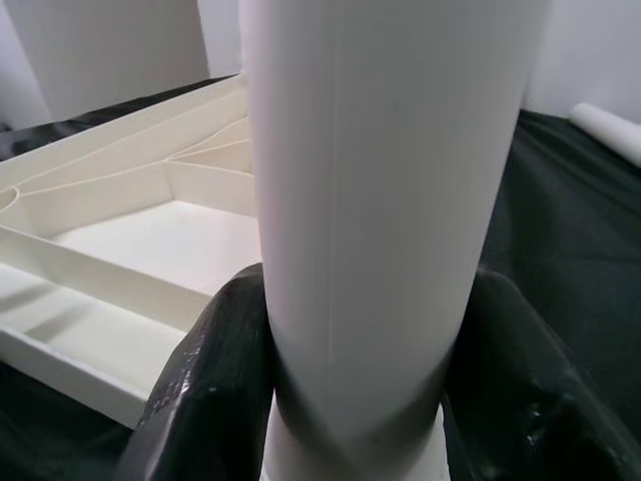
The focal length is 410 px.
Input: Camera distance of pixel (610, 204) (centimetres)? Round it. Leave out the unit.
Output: 31
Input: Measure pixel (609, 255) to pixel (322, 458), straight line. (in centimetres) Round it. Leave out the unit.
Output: 25
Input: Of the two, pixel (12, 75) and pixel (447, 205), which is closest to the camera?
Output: pixel (447, 205)
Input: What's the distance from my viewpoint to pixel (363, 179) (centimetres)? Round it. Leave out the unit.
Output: 5
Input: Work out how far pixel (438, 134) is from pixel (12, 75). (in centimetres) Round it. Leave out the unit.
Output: 106
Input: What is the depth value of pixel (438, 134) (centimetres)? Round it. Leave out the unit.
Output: 5
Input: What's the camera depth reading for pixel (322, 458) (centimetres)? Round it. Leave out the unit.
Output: 7
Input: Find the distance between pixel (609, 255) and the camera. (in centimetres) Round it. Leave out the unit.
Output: 25
